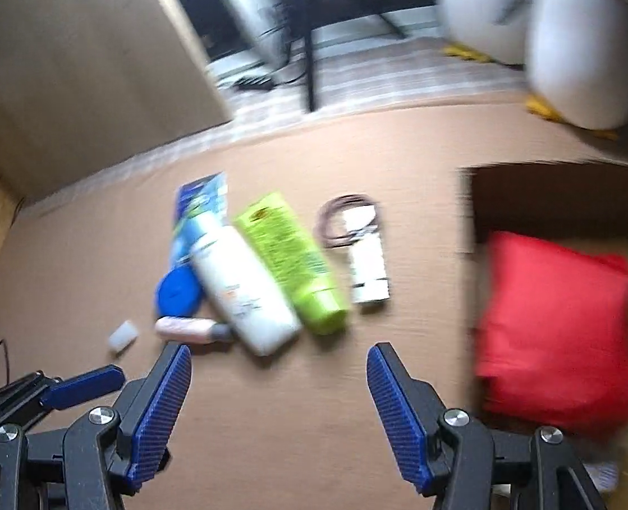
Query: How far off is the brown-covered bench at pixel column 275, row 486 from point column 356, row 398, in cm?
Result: 8.6
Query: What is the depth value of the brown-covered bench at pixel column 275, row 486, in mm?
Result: 202
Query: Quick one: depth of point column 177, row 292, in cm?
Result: 29.6
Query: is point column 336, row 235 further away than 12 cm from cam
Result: Yep.
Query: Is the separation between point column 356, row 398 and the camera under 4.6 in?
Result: Nope.
